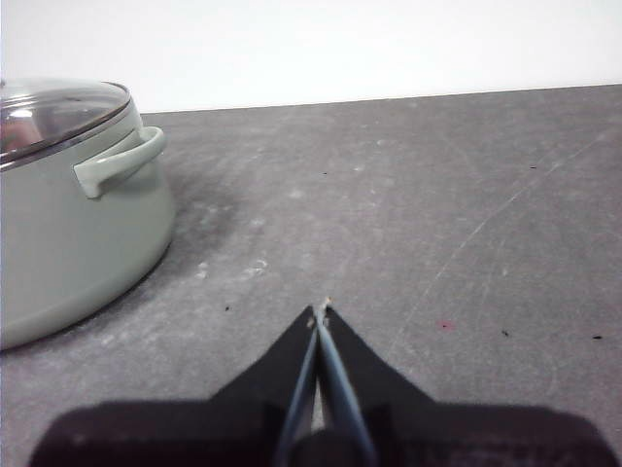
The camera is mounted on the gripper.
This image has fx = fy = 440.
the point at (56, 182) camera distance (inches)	11.0
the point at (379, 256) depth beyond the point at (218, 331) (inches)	2.0
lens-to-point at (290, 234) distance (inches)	16.2
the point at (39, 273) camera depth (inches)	11.3
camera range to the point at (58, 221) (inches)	11.2
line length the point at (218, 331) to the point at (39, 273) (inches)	4.8
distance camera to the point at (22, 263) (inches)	11.0
